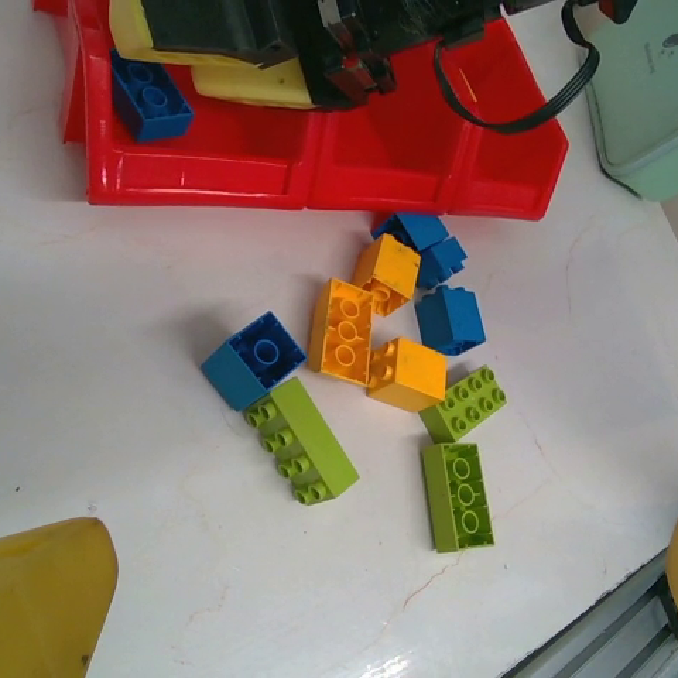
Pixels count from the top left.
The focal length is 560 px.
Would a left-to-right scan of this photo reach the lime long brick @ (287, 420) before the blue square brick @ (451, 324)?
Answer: yes
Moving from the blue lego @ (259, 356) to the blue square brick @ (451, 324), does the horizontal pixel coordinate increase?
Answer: yes
